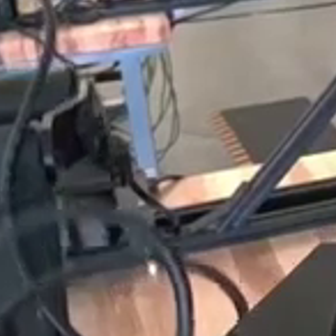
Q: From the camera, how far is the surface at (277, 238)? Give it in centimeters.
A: 82.1cm
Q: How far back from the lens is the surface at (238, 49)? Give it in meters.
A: 4.181m
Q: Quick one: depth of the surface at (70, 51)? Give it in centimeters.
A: 182.0cm
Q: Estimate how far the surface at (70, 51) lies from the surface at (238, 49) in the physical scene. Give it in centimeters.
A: 247.2cm
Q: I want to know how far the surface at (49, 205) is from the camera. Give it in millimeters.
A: 476mm
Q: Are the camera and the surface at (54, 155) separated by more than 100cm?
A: nope
